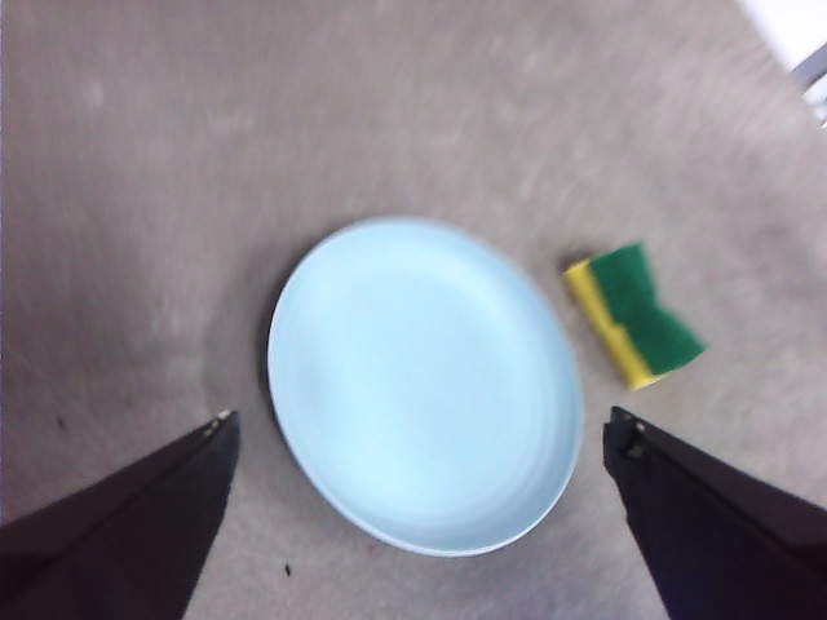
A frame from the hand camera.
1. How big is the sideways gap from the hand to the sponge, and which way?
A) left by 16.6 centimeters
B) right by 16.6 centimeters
B)
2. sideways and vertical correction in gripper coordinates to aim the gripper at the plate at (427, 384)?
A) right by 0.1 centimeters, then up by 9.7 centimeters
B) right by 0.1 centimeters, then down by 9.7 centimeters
B)
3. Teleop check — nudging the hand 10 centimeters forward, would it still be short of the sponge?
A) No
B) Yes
B)
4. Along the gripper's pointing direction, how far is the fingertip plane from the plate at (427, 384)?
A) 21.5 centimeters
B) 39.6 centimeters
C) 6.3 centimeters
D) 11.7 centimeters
A)
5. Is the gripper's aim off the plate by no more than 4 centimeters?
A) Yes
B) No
B)
